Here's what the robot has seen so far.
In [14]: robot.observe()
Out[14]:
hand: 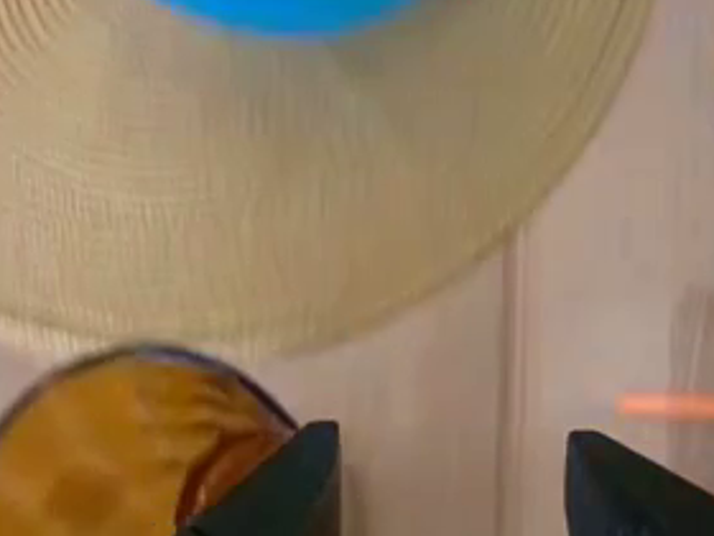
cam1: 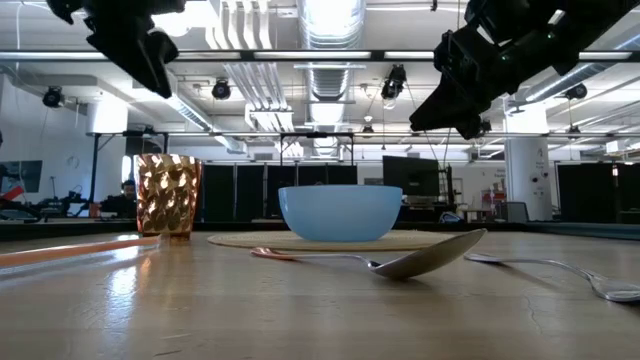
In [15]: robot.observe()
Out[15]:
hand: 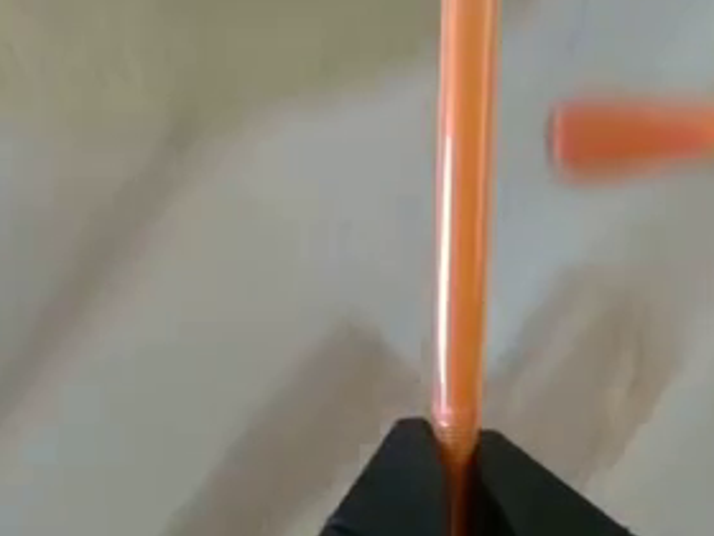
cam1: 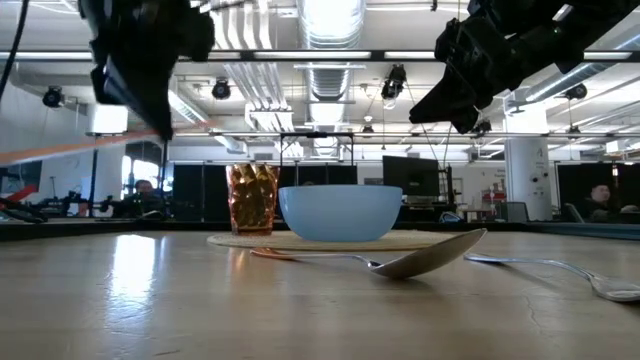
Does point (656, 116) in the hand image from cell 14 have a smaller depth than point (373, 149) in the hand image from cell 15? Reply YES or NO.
NO
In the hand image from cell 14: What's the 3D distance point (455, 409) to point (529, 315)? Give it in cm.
4.1 centimetres
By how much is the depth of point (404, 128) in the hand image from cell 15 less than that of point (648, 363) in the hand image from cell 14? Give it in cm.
5.2 centimetres
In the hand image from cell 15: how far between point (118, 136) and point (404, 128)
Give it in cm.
7.3 centimetres
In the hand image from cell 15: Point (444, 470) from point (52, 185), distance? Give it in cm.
15.1 centimetres
